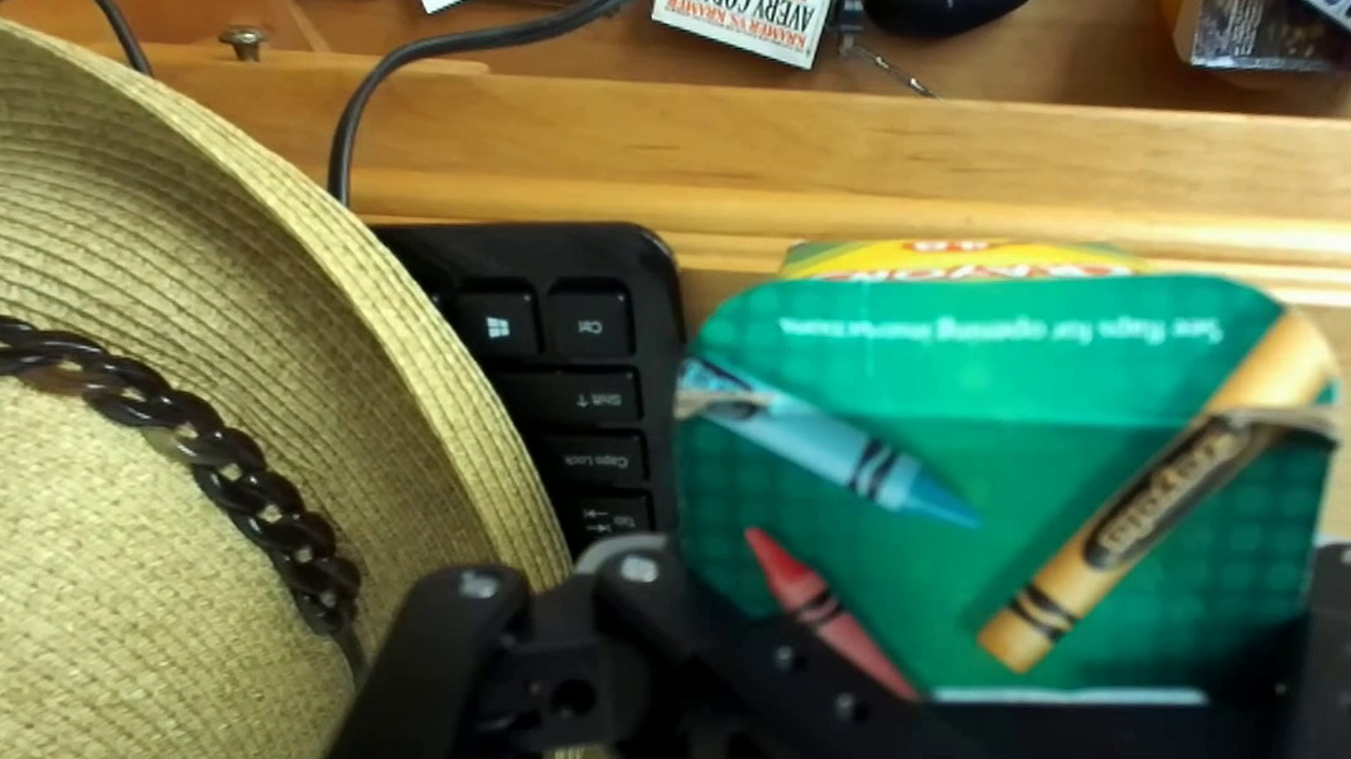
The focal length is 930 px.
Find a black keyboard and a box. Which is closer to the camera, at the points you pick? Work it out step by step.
Black keyboard: at (554, 294), depth ~ 22.8 cm
Box: at (969, 378), depth ~ 9.8 cm
Compare the depths: 9.8 < 22.8
Closer to the camera: box
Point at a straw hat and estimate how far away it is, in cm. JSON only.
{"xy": [157, 681], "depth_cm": 19.2}
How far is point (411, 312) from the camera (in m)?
0.209
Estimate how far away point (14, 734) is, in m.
0.170
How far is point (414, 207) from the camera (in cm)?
24.5
